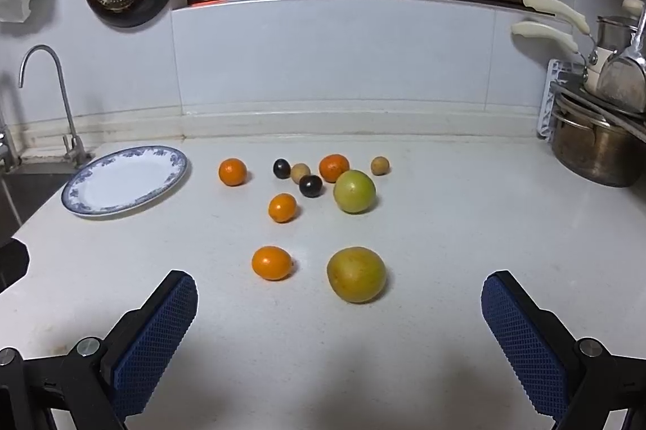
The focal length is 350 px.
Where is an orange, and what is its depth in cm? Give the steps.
Location: (273, 263)
Opposite edges: (251, 263), (291, 263)
Size in pixels = 291 - 251 = 40 px
Actual size: about 3.8 cm
Distance = focal length * actual size / size in pixels = 350 * 3.8 / 40 = 33.2 cm
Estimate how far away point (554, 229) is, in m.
0.376
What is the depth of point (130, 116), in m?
0.624
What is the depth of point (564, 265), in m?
0.319
